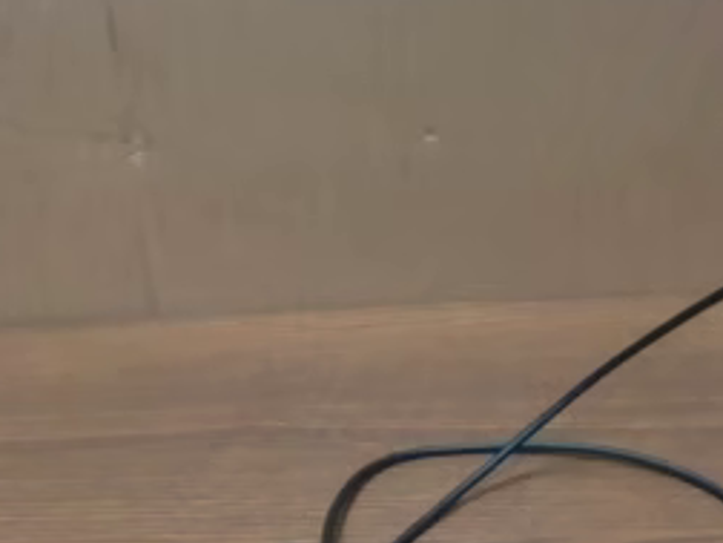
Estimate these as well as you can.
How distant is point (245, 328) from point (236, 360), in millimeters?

44 mm

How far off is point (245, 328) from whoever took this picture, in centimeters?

61.4 cm

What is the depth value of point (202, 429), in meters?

0.497 m

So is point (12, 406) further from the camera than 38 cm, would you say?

yep

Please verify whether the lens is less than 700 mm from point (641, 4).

yep

